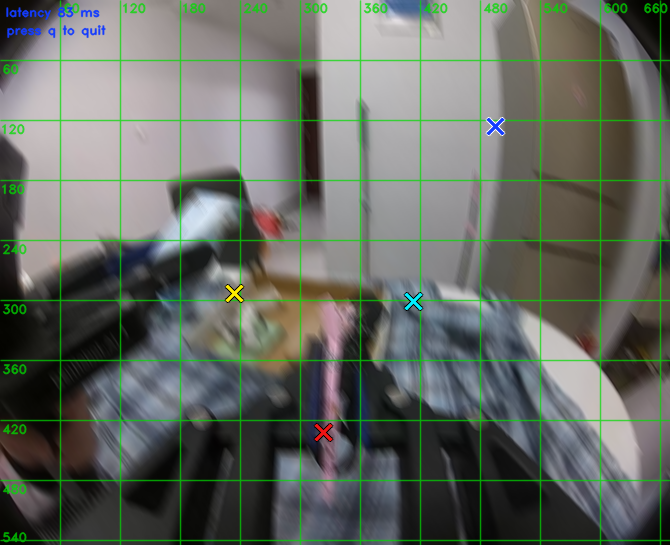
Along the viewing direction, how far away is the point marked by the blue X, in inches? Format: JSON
{"value_in": 36.2}
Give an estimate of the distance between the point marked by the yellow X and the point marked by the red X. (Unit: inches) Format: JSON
{"value_in": 13.5}
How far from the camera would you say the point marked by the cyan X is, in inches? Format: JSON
{"value_in": 15.1}
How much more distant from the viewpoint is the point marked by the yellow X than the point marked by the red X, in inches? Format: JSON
{"value_in": 11.9}
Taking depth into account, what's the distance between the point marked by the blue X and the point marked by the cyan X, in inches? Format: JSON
{"value_in": 46.3}
